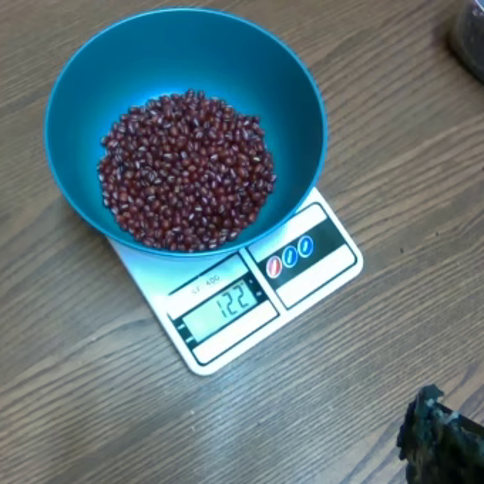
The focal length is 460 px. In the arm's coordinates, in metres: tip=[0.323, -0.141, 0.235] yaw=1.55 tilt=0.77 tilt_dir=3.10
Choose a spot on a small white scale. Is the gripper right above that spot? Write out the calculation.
Small white scale: at (258, 291)
Where the gripper would land: (180, 412)
Error right in the picture: about 0.054 m
Error up in the picture: about 0.084 m
Picture right, in the arm's axes = (cos(yaw), sin(yaw)) = (cos(1.55), sin(1.55)) = (0.021, 1.000)
Picture up, in the arm's axes = (-sin(yaw), cos(yaw)) = (-1.000, 0.021)
Move = error right * picture right + error up * picture up = 0.054 * (0.021, 1.000) + 0.084 * (-1.000, 0.021) = (-0.083, 0.056) m
Target = tip + move = (0.323, -0.141) + (-0.083, 0.056) = (0.240, -0.085) m
Length of the move = sqrt((-0.083)^2 + 0.056^2) = 0.100 m
Lined up (within 0.02 m)? 0.100 >= 0.02, so no
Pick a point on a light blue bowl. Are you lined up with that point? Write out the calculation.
Light blue bowl: at (185, 125)
Where the gripper would land: (180, 412)
Error right in the picture: about 0.000 m
Error up in the picture: about 0.198 m
Picture right, in the arm's axes = (cos(yaw), sin(yaw)) = (cos(1.55), sin(1.55)) = (0.021, 1.000)
Picture up, in the arm's axes = (-sin(yaw), cos(yaw)) = (-1.000, 0.021)
Move = error right * picture right + error up * picture up = 0.000 * (0.021, 1.000) + 0.198 * (-1.000, 0.021) = (-0.198, 0.004) m
Target = tip + move = (0.323, -0.141) + (-0.198, 0.004) = (0.125, -0.137) m
Length of the move = sqrt((-0.198)^2 + 0.004^2) = 0.198 m
Lined up (within 0.02 m)? 0.198 >= 0.02, so no
